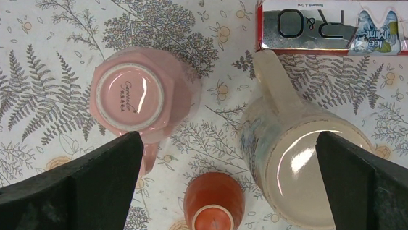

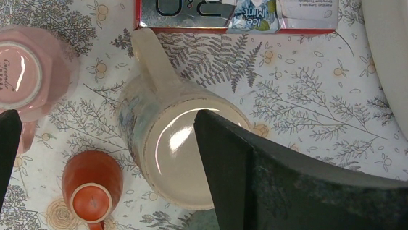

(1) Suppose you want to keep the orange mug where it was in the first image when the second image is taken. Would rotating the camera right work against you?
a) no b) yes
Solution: b) yes
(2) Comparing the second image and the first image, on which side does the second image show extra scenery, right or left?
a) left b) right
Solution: b) right
